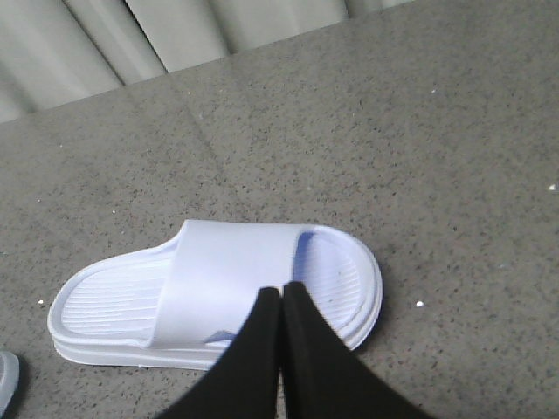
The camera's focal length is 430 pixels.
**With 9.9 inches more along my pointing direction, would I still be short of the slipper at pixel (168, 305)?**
no

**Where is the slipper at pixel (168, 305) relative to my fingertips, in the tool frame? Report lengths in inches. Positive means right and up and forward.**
-2.6, -2.8, 4.4

